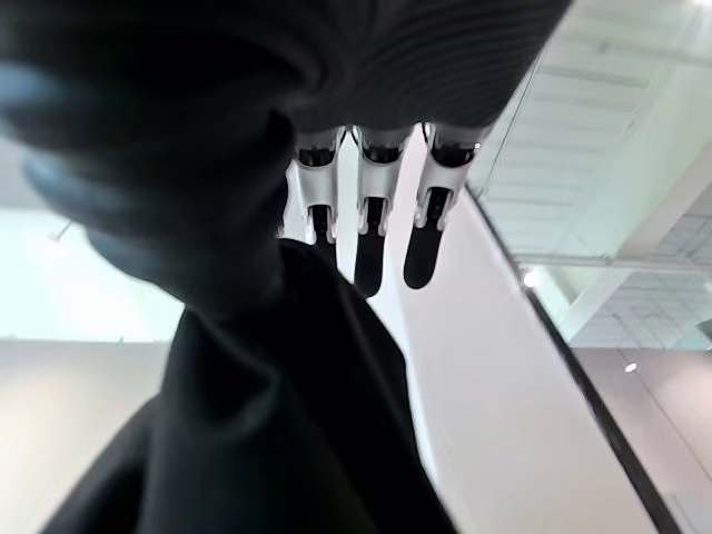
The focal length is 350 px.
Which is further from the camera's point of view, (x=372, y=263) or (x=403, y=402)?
(x=372, y=263)

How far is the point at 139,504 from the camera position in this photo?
0.067 metres

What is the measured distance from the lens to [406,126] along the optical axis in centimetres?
8.7

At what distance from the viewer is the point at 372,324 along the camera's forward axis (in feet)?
0.290

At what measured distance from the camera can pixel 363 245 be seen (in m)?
0.180

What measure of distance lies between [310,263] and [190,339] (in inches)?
1.31

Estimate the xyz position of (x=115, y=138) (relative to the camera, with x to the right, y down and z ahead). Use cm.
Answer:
(-3.2, -2.1, 5.0)

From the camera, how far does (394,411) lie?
72 millimetres

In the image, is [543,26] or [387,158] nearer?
[543,26]

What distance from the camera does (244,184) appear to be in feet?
0.202

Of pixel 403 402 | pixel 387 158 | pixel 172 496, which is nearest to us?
pixel 172 496

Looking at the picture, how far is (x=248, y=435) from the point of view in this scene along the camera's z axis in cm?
6.3

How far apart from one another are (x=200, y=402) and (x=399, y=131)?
9.4 cm

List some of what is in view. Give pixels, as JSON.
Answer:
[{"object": "black cloth", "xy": [256, 424]}]

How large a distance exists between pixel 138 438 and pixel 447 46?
96 millimetres

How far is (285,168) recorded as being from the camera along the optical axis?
0.220ft

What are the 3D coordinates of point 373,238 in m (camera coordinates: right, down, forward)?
(0.017, -0.023, 0.178)

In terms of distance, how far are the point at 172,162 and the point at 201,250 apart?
0.018m
